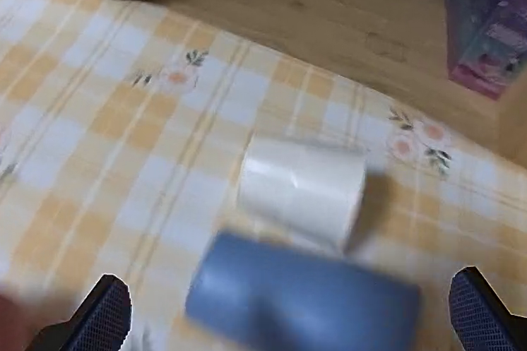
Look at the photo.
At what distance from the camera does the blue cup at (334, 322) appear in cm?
From the lens, the blue cup at (334, 322) is about 18.3 centimeters away.

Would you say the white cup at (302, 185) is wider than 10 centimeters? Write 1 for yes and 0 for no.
0

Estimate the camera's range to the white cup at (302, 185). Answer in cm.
The depth of the white cup at (302, 185) is 23.6 centimeters.

